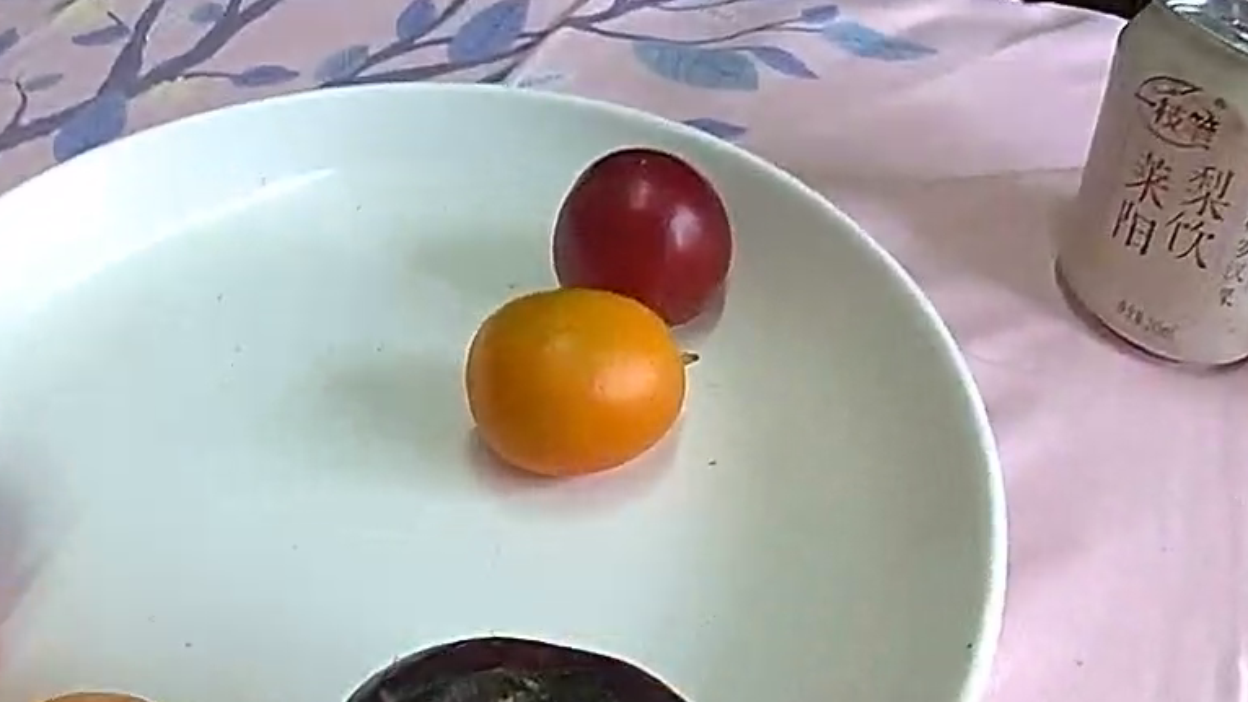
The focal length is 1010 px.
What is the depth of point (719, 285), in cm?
21.8
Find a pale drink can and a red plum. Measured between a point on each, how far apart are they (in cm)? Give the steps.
Pale drink can: pixel (1196, 178), depth ≈ 18.8 cm
Red plum: pixel (641, 233), depth ≈ 20.4 cm
Offset across the image ≈ 13.4 cm
Depth offset = 20.4 - 18.8 = 1.6 cm
Total distance = sqrt(offset across the image^2 + depth offset^2) = sqrt(13.4^2 + 1.6^2) = 13.5 cm
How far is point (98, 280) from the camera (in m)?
0.24
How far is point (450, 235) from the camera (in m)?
0.25
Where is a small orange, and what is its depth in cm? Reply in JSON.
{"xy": [572, 380], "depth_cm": 17.9}
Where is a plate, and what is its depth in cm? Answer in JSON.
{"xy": [196, 290], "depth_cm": 24.6}
